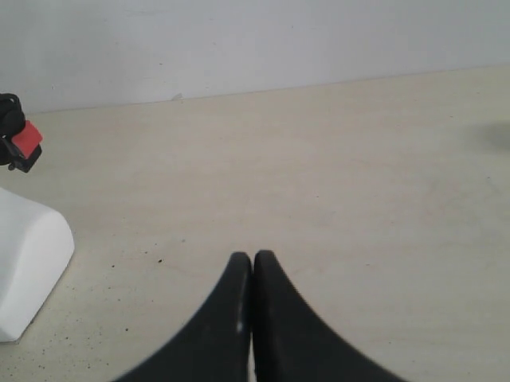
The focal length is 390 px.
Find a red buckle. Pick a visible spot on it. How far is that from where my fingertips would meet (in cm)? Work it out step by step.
Where the fingertips would meet: pixel (252, 278), depth ≈ 12.0 cm
Red buckle: pixel (27, 141), depth ≈ 32.0 cm
Ahead = object depth - fingertip depth = 32.0 - 12.0 = 20.0 cm
Right of the fingertips ≈ -18.2 cm
Down from the fingertips ≈ -5.9 cm
Distance = sqrt(ahead^2 + right^2 + down^2) = sqrt(20.0^2 + (-18.2)^2 + (-5.9)^2) = 27.7 cm
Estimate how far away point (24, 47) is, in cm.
66.1
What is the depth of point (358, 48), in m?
0.614
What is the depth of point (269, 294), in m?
0.089
